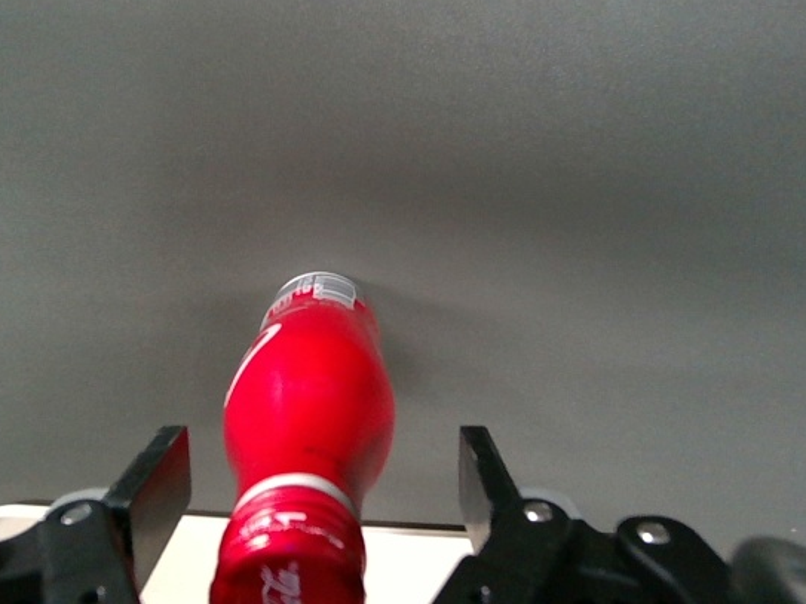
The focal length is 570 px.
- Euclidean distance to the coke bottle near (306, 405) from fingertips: 0.9 in.
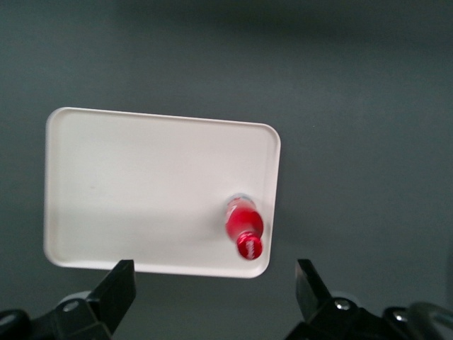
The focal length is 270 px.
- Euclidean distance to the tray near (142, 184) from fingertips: 12.9 in.
